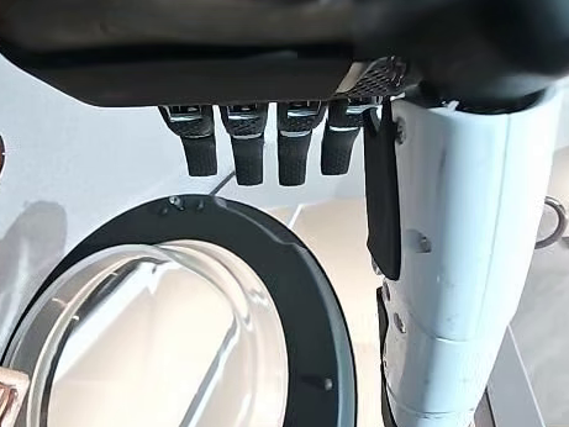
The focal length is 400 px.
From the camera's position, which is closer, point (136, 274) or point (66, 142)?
point (136, 274)

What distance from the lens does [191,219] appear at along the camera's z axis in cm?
45.3

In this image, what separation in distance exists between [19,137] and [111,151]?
0.20 metres

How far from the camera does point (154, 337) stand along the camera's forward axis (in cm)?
35.1

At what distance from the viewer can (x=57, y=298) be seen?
0.38m

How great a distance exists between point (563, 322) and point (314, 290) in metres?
0.98

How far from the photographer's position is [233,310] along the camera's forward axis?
1.153 ft

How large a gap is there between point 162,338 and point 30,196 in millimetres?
480

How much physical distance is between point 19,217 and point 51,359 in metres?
0.36

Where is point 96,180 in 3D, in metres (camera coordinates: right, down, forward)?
(-0.383, -0.067, 0.796)

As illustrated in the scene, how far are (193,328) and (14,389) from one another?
143 mm

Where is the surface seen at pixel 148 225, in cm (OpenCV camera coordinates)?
(-16.2, 1.4, 46.6)

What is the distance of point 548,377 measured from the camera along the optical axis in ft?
3.06

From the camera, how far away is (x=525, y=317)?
42.06 inches

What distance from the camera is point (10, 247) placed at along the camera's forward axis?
2.083 ft

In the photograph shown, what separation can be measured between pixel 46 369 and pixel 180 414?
0.560ft

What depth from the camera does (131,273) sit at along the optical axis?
1.239 feet

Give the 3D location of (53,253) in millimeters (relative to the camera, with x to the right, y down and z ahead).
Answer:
(-417, 73, 704)

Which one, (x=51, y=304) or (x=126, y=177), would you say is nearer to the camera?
(x=51, y=304)

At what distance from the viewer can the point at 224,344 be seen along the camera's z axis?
1.105 feet
